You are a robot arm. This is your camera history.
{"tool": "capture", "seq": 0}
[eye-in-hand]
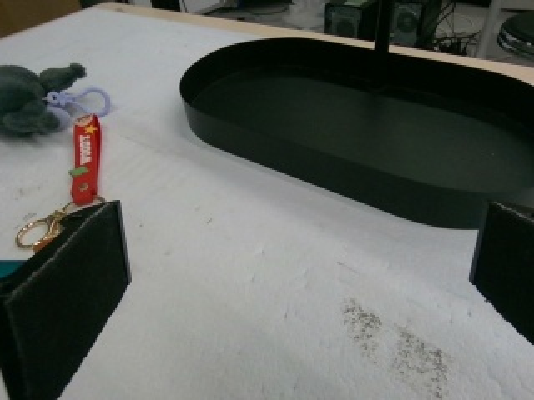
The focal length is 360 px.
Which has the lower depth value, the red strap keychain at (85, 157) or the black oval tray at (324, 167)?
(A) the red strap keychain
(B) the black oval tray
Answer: (B)
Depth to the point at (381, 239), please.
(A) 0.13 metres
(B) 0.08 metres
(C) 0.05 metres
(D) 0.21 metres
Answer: (D)
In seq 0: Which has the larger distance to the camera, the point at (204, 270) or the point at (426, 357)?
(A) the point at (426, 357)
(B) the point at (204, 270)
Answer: (B)
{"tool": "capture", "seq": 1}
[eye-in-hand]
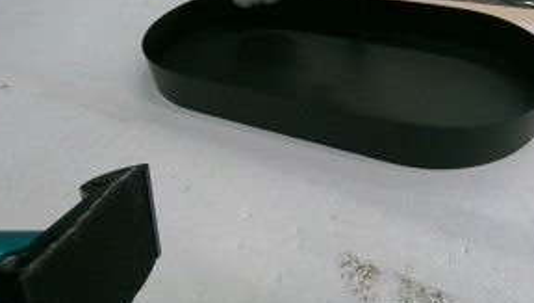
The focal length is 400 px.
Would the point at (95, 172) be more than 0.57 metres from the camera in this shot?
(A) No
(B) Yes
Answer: (A)
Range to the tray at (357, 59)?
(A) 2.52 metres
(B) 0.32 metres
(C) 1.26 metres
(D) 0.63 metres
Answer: (B)
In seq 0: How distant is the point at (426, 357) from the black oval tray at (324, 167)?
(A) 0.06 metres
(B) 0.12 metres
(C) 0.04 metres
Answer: (B)
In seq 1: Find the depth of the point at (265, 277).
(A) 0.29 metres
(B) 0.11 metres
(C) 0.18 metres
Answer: (C)
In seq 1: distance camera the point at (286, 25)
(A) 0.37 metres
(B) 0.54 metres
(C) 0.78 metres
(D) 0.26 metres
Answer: (A)
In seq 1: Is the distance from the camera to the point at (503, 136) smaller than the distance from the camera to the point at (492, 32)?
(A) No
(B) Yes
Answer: (B)
